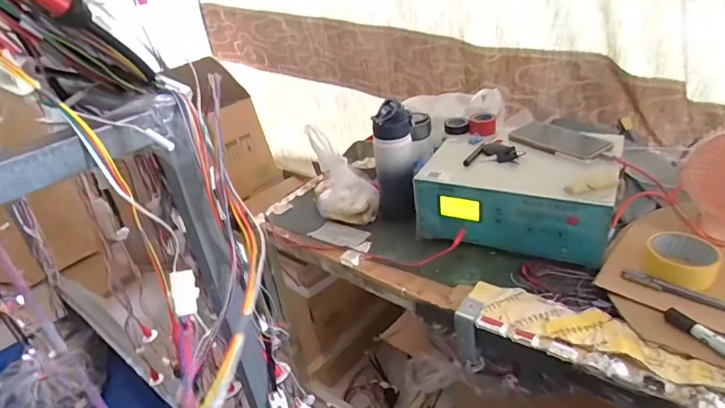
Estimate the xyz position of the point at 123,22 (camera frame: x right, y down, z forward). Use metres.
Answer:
(-1.098, -0.833, 2.045)

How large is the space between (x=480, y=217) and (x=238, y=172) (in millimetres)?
1088

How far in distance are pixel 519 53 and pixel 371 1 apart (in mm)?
449

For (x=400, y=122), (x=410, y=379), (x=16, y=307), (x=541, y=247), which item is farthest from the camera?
(x=16, y=307)

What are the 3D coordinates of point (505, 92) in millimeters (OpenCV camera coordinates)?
(348, -273, 1085)

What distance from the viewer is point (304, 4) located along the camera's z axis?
142.9cm

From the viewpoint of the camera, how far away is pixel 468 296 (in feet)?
2.239

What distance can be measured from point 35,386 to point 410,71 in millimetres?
1530

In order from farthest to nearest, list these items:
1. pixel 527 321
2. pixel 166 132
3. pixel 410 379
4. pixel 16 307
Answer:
pixel 16 307
pixel 410 379
pixel 527 321
pixel 166 132

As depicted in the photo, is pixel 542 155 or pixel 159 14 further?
pixel 159 14

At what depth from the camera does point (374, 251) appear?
85.0cm

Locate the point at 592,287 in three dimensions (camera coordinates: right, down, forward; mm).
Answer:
(342, 125, 663)

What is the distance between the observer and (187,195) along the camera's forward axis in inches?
17.43

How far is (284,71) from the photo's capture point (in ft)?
5.266

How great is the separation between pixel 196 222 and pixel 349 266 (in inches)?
15.27

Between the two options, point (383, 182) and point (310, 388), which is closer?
point (383, 182)

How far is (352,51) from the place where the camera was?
4.502ft

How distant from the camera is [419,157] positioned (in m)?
0.939

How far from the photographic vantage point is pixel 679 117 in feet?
3.085

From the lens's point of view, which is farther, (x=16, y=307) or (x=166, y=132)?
(x=16, y=307)

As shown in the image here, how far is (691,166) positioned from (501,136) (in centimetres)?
30.7

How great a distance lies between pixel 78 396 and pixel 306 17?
4.637 feet

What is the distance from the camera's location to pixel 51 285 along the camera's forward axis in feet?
5.531
